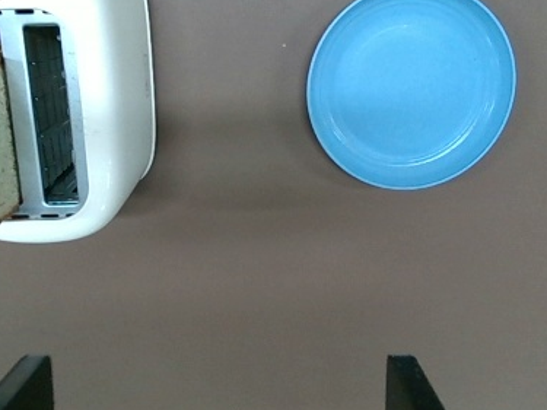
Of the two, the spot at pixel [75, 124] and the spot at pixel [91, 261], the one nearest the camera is the spot at pixel [75, 124].
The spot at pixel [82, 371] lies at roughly 65.0 centimeters from the camera.
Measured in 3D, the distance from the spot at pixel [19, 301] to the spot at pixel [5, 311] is 2.1 centimeters.
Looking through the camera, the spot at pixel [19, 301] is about 61.7 centimeters away.
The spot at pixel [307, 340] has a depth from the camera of 64.7 centimeters.
